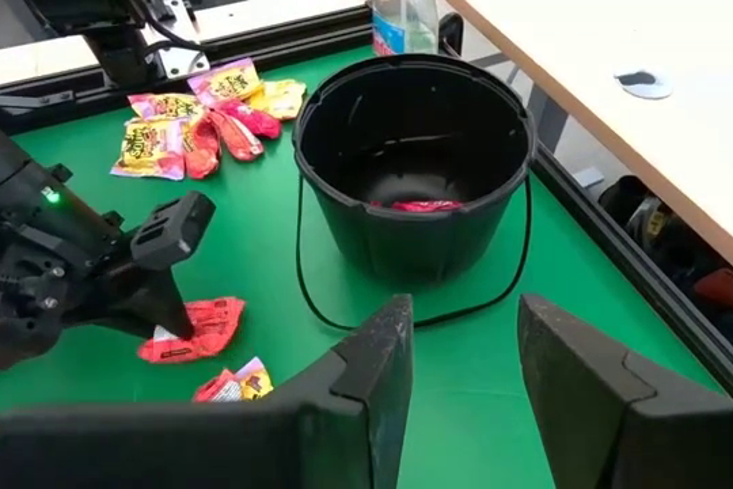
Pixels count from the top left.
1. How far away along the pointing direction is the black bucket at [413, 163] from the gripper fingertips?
Approx. 349 mm
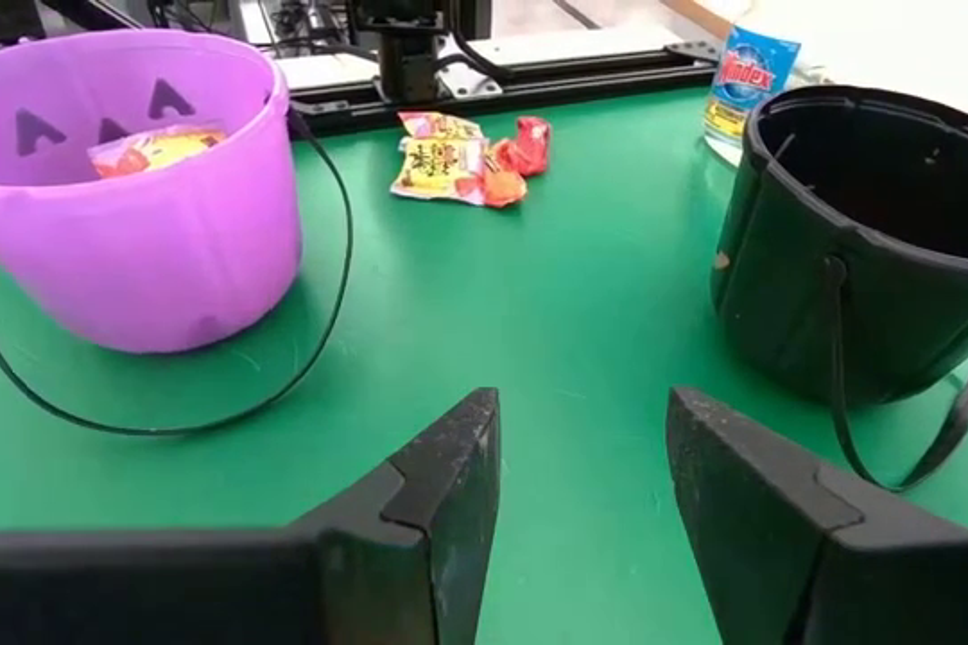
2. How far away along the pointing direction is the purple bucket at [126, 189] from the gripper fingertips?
Approx. 154 mm
